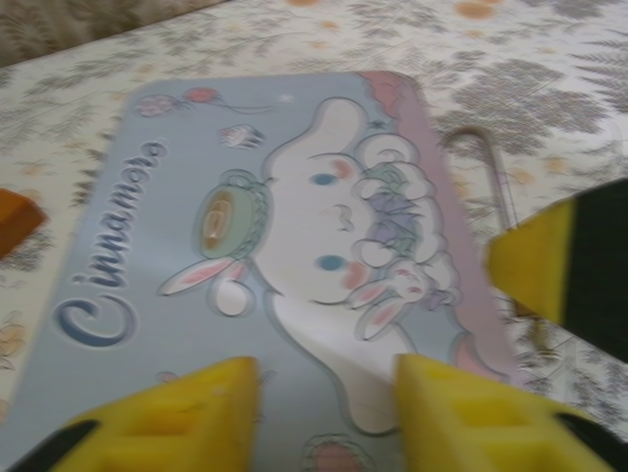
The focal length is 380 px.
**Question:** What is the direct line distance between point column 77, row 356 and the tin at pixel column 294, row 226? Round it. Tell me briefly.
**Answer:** Best guess: 3 inches.

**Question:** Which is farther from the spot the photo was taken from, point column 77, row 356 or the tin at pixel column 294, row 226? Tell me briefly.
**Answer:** Farther: the tin at pixel column 294, row 226

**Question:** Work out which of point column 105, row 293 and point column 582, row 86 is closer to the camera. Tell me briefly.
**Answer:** Looks like point column 105, row 293.

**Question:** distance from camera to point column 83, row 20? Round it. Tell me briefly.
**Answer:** Looks like 14 inches.

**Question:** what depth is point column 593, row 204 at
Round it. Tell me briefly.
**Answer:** Maybe 4 inches.

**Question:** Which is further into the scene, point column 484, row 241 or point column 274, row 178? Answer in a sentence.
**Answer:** Point column 484, row 241 is deeper.

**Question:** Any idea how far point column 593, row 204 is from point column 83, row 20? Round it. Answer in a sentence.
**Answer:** It's about 17 inches.

